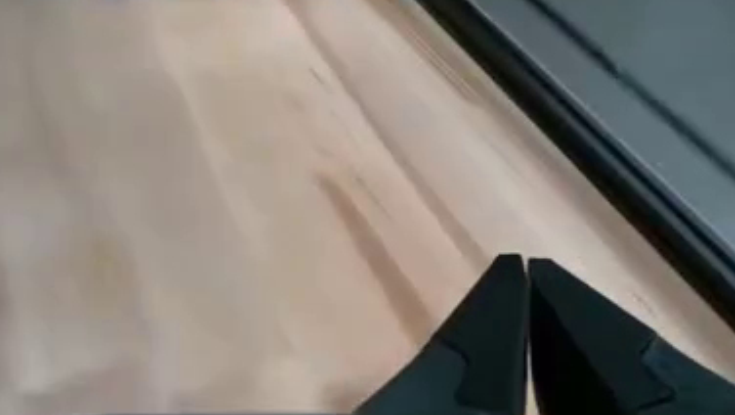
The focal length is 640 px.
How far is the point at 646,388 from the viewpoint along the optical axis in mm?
60

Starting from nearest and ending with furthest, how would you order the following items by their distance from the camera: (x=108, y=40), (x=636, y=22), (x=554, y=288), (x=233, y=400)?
(x=554, y=288) → (x=233, y=400) → (x=108, y=40) → (x=636, y=22)

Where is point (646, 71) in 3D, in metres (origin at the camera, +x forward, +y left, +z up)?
(2.087, -0.978, 0.477)

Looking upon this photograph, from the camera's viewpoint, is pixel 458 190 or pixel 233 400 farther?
pixel 458 190

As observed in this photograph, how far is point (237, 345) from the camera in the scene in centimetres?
26.4

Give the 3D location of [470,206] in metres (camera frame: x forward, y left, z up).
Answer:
(0.327, -0.054, 0.001)

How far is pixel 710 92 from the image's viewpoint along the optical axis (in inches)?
79.90

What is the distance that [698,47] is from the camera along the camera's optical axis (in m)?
2.238

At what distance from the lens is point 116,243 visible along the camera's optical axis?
0.295 m

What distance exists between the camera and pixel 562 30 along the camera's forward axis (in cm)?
222.2

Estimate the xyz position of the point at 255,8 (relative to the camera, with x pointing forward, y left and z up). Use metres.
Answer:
(0.446, 0.075, 0.137)

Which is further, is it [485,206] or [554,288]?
[485,206]

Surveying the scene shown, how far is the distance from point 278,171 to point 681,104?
6.518 feet

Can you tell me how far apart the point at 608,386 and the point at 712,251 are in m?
0.277

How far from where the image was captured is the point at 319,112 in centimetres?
37.1

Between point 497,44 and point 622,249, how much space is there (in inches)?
6.90

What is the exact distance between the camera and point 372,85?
0.393 m

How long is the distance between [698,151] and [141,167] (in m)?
1.854

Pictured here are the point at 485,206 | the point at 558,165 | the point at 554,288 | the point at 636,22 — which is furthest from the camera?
the point at 636,22

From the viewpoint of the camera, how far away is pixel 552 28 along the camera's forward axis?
7.304 feet

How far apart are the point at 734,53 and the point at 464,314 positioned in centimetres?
265.3

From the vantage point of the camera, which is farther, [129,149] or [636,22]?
[636,22]

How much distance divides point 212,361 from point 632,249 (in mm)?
205
